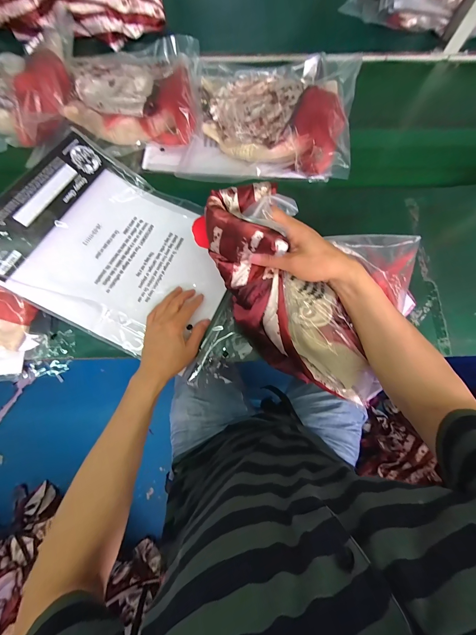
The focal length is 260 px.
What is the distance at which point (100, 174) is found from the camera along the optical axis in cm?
49.5

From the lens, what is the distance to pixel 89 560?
28.6cm

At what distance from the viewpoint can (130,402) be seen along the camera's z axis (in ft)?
1.228

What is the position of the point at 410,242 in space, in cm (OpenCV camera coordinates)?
(29.0, -12.7, 43.3)

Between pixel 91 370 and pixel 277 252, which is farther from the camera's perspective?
pixel 91 370

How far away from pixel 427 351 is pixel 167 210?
1.650ft

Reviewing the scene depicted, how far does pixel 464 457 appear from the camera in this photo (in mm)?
281

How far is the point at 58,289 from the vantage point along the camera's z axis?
43.3 cm

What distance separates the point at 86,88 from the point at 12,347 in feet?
1.762

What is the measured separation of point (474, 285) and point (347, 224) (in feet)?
0.897

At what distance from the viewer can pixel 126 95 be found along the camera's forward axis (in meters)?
0.505

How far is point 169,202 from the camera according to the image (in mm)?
522

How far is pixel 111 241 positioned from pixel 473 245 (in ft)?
2.366

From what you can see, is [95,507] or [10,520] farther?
[10,520]

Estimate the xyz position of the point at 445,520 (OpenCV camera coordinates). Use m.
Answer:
(0.168, 0.163, 0.218)

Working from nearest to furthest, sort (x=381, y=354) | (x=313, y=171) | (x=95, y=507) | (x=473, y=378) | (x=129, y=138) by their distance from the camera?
(x=95, y=507), (x=381, y=354), (x=313, y=171), (x=129, y=138), (x=473, y=378)

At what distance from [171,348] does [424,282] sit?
481mm

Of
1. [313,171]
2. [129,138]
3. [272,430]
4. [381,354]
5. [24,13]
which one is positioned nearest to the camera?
[381,354]

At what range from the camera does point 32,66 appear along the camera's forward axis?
474mm

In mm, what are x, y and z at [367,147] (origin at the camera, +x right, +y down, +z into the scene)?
(348, -460, 684)

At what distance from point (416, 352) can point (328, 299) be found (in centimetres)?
13.2

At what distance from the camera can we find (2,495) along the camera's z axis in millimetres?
1074
